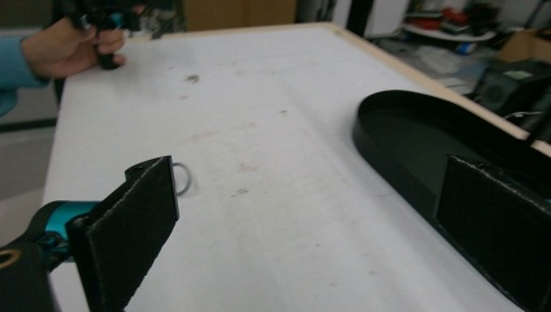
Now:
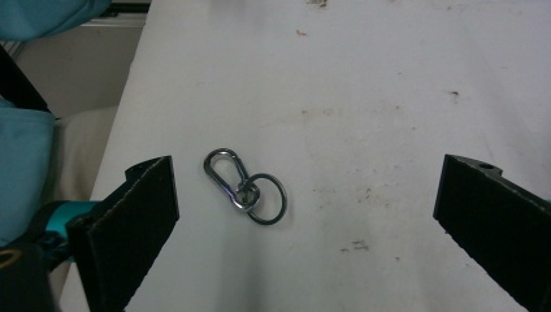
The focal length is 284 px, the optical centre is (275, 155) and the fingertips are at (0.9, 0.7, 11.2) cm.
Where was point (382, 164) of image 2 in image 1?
[248, 152]
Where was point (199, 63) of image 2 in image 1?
[113, 123]
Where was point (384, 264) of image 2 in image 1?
[258, 196]
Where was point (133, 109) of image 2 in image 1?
[66, 157]
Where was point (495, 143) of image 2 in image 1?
[309, 129]
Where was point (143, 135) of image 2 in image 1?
[78, 171]
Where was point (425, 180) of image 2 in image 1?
[274, 153]
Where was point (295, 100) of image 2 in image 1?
[187, 131]
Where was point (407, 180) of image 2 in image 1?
[264, 156]
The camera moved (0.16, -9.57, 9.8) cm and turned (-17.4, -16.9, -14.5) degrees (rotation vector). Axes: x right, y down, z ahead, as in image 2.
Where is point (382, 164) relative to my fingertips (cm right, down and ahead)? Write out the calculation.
Same point in image 1: (248, 152)
Lens distortion: small
Without the rotation = (248, 152) rotated by (17.4, 16.9, 14.5) degrees = (347, 66)
Parallax in y = 66 − 164 = -98 px
Pixels from centre = 66 − 155 = -89 px
Depth = (focal length × move down − pixels from centre × move ahead) ÷ parallax = (284 × (-9.57) − (-89) × 9.8) ÷ (-98) = (-2717.88 − (-872.2)) ÷ (-98) = -1845.68 ÷ (-98) = 18.8 cm
Right of the camera = (x − centre x) × depth ÷ focal length = (382 − 275) × 18.8 ÷ 284 = 7.1 cm
Down from the camera = (y − centre y) × depth ÷ focal length = (164 − 155) × 18.8 ÷ 284 = 0.6 cm
Offset = (right, down, depth) − fingertips = (7.1, 0.6, 18.8) − (0.9, 0.7, 11.2) = (6.2, -0.1, 7.6) cm
Between the fingers? no
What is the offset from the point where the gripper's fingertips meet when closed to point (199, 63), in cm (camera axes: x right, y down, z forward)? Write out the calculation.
Same point in image 1: (113, 123)
Lens distortion: small
Without the rotation = (113, 123) rotated by (17.4, 16.9, 14.5) degrees = (223, 9)
Parallax in y = 9 − 63 = -54 px
Pixels from centre = 9 − 155 = -146 px
Depth = (focal length × move down − pixels from centre × move ahead) ÷ parallax = (284 × (-9.57) − (-146) × 9.8) ÷ (-54) = (-2717.88 − (-1430.8)) ÷ (-54) = -1287.08 ÷ (-54) = 23.8 cm
Right of the camera = (x − centre x) × depth ÷ focal length = (199 − 275) × 23.8 ÷ 284 = -6.4 cm
Down from the camera = (y − centre y) × depth ÷ focal length = (63 − 155) × 23.8 ÷ 284 = -7.7 cm
Offset = (right, down, depth) − fingertips = (-6.4, -7.7, 23.8) − (0.9, 0.7, 11.2) = (-7.3, -8.4, 12.6) cm
Between the fingers? no
